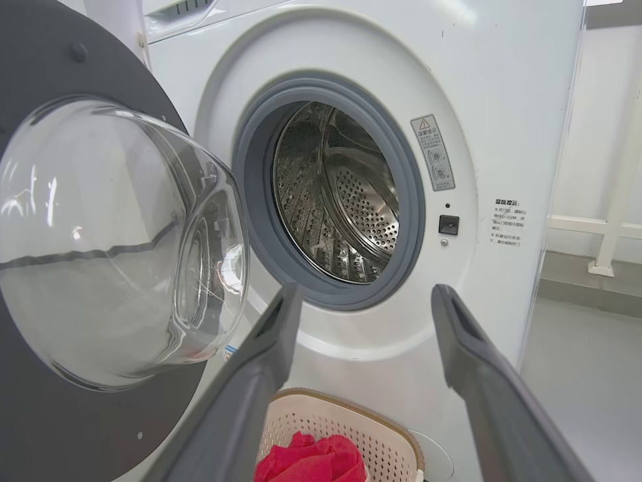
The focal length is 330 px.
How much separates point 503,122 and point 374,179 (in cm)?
46.7

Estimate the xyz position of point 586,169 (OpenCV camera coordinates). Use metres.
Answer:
(0.831, -0.226, 0.929)

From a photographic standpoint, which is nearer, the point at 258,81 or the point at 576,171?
the point at 258,81

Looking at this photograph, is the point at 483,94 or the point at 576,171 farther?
the point at 576,171

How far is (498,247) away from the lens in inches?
12.43

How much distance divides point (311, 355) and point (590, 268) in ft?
3.227

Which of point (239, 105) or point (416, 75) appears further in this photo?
point (239, 105)

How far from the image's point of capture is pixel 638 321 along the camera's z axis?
0.864 meters

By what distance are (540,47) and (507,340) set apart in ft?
0.942

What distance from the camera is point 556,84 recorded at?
0.245 m

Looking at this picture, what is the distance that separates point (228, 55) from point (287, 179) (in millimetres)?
254

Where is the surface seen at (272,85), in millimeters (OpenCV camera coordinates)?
(-64, -207, 440)

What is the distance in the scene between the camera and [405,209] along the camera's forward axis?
0.376 metres

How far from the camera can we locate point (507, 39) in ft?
0.836

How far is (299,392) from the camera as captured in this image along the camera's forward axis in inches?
22.31

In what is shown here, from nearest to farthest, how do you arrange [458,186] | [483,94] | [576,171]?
[483,94]
[458,186]
[576,171]

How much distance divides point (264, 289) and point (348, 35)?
1.349 ft

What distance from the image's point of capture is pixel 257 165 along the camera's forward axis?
1.794 feet

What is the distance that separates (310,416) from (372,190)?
484 mm

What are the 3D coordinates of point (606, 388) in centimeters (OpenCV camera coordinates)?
(63.8, 33.2, 65.4)

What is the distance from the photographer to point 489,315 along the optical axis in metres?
0.346

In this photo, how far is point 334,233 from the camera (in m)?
0.802

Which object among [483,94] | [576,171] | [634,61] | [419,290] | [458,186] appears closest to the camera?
[483,94]
